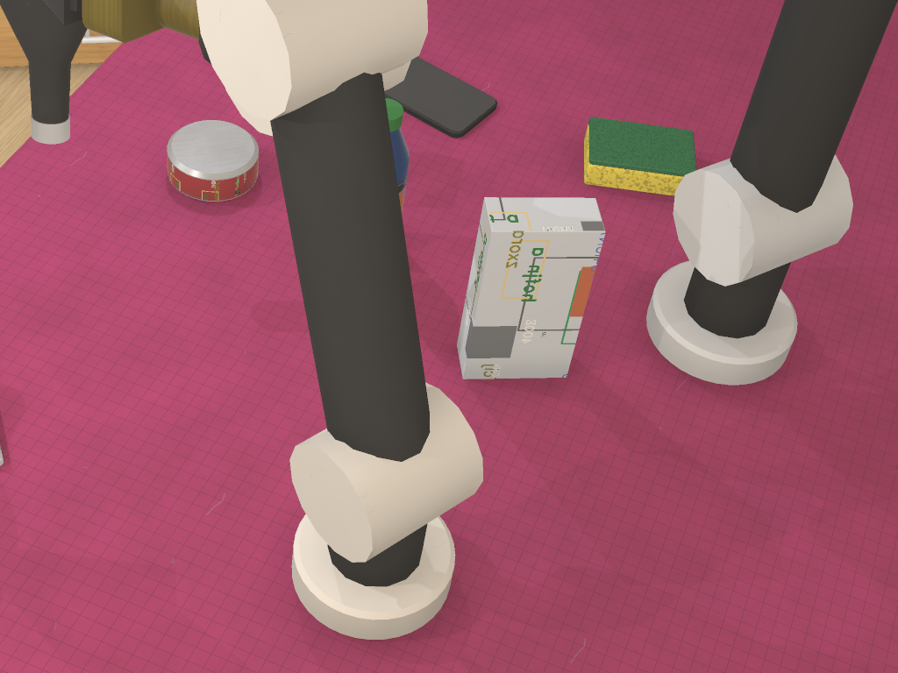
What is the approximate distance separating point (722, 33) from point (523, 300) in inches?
24.21

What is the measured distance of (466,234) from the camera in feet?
4.686

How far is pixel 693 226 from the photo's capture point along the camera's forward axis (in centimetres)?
126.6

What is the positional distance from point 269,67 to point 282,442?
0.448 metres

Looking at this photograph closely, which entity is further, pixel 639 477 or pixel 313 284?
pixel 639 477

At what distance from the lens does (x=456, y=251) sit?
1.411m

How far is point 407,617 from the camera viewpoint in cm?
110.0

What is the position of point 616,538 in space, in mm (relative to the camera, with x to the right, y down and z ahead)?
(133, 161, 1207)

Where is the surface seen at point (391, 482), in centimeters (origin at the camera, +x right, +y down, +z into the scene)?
(-3.8, 9.7, 101.1)

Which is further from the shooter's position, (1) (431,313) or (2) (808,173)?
(1) (431,313)

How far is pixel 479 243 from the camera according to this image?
1225mm

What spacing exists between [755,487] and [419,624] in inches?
12.68

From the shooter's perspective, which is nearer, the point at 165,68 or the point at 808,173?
the point at 808,173

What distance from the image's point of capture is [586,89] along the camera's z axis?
1605mm

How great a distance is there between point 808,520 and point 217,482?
1.580 feet

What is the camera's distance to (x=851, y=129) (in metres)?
1.615

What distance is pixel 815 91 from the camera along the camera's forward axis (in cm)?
113.2
